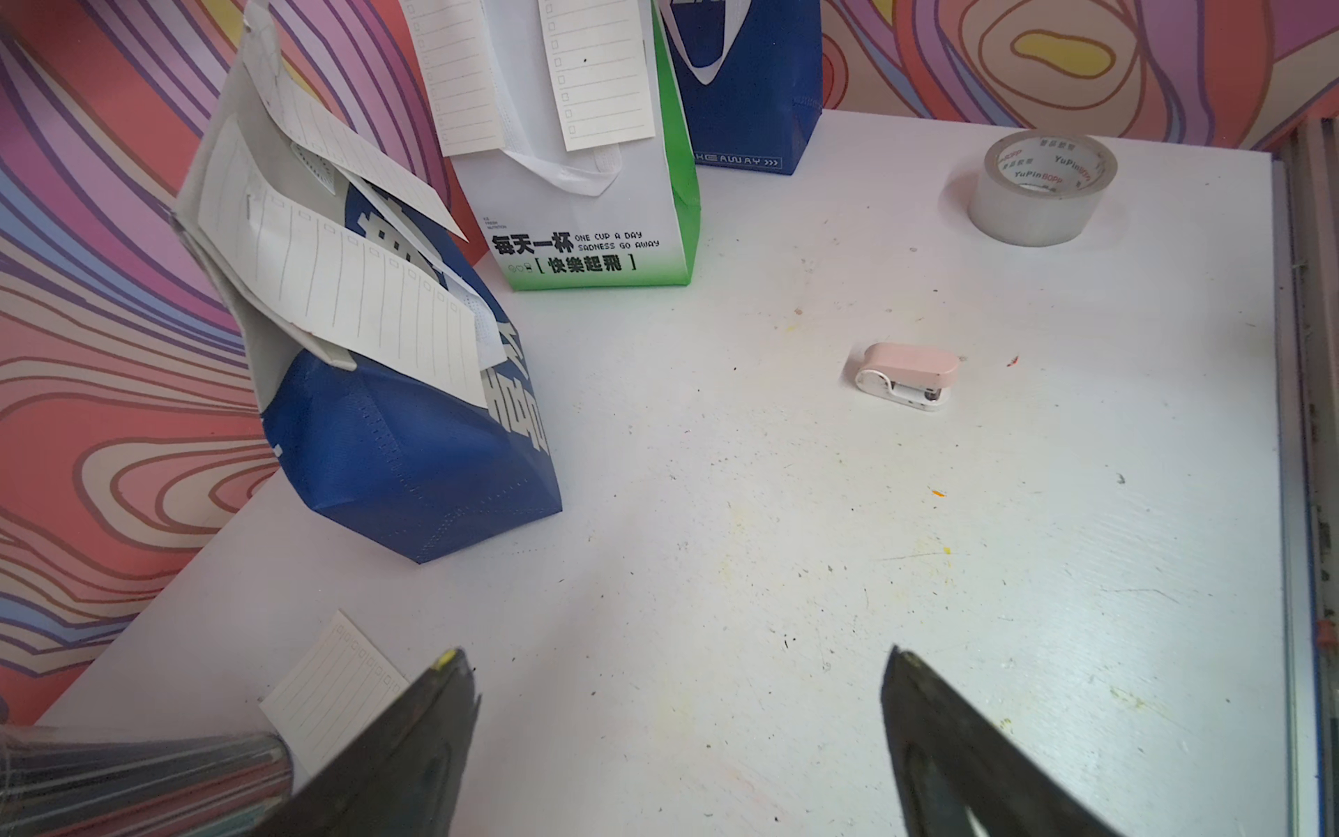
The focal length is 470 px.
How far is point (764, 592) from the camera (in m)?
0.311
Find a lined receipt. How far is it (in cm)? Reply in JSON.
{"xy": [328, 280], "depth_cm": 20.0}
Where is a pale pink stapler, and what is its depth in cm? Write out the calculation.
Pixel: (909, 376)
Edges: (898, 401), (914, 346)
Span in the image = √((914 - 898)² + (401 - 346)²) = 57 px
Physical span ≈ 4.1 cm
Distance from the camera = focal length · physical span / span in the image = 470 · 4.1 / 57 = 33.8 cm
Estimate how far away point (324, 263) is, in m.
0.202
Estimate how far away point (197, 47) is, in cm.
34.4
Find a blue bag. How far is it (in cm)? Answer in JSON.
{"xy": [746, 50], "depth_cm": 45.2}
